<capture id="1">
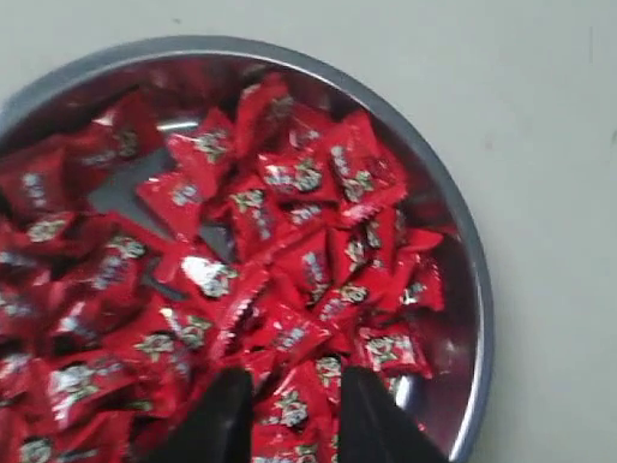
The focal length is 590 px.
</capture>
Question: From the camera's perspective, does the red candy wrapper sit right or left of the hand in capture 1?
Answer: left

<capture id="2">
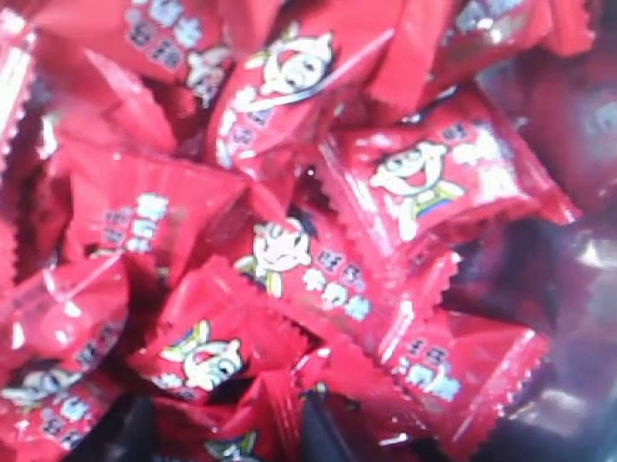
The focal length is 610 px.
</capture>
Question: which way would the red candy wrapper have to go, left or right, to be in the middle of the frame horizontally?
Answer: right

